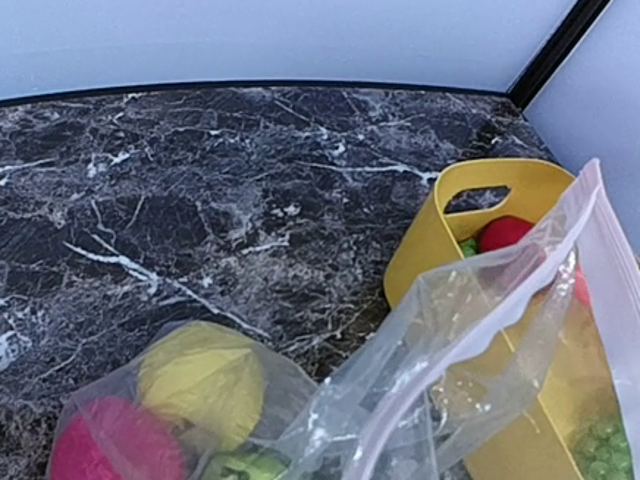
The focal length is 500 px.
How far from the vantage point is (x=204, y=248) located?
0.387 meters

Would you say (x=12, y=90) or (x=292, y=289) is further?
(x=12, y=90)

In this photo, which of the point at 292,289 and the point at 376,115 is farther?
the point at 376,115

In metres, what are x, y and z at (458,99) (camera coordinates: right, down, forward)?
(0.192, -0.199, 0.669)

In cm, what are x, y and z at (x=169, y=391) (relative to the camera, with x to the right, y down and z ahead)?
(-8.6, 8.5, 27.0)

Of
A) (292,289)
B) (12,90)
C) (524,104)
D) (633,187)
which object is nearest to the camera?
(292,289)

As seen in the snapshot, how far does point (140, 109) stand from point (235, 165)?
112mm

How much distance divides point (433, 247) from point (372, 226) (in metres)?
0.131

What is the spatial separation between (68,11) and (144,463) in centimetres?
38.8

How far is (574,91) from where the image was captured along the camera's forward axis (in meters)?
0.706

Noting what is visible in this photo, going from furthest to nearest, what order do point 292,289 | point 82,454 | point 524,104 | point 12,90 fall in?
point 524,104
point 12,90
point 292,289
point 82,454

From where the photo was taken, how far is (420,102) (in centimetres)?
62.6

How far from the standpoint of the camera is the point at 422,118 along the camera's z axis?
60.3 cm

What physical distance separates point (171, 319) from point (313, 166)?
213mm

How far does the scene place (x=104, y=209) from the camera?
0.377m

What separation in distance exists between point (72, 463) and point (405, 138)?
471 millimetres

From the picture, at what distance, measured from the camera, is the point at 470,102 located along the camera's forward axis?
679mm

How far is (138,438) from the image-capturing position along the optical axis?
0.805 ft

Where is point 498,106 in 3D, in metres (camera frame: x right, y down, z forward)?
(0.264, -0.203, 0.706)

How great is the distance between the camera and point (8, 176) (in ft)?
1.183

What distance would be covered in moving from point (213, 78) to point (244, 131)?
10.3cm

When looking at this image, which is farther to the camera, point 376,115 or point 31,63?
point 376,115

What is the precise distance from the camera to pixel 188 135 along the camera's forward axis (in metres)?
0.452
